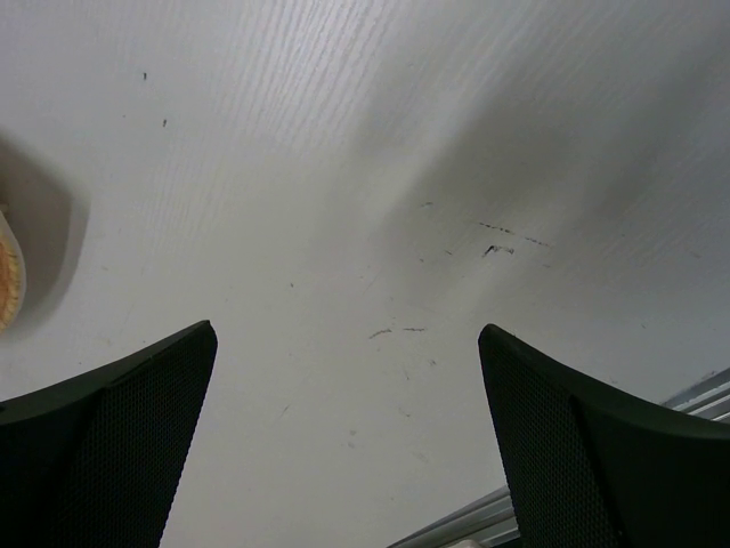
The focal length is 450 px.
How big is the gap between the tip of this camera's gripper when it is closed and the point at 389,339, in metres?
0.117

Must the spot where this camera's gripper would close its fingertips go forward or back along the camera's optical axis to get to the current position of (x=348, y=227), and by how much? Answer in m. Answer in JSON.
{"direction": "forward", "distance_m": 0.078}

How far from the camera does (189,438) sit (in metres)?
0.132

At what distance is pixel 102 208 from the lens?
10.51 inches

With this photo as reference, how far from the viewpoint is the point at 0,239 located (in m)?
0.252

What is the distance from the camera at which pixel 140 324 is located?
32.1 cm

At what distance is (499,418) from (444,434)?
7.19 inches

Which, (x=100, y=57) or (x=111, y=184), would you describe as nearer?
(x=100, y=57)

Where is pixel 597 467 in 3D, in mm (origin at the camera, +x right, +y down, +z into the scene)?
(38, 31, 73)

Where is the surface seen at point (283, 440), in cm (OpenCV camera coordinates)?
(-6.5, 12.7, 35.5)

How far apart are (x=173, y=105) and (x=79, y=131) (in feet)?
0.218

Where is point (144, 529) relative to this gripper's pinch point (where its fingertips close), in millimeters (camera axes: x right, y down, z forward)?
(-46, 42, -45)

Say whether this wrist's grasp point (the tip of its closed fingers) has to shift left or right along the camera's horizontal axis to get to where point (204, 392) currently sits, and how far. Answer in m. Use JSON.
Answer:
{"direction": "left", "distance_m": 0.045}

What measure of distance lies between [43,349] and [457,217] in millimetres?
372

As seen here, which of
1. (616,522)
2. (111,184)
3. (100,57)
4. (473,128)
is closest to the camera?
(616,522)

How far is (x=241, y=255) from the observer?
258 millimetres

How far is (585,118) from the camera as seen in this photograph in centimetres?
17.1

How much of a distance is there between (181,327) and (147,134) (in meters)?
0.136

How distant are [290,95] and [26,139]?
0.169m

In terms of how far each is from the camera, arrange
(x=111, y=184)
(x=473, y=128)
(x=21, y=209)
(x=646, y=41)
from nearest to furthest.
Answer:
(x=646, y=41) < (x=473, y=128) < (x=111, y=184) < (x=21, y=209)

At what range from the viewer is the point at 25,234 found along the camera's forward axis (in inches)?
11.80

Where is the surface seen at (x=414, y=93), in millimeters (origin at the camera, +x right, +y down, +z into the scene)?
(20, -77, 183)

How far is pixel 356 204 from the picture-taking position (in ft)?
0.719

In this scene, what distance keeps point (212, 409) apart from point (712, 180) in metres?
0.348

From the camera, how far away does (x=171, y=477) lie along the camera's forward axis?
0.118m

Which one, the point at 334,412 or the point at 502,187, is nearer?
the point at 502,187

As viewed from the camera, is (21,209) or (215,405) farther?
(215,405)
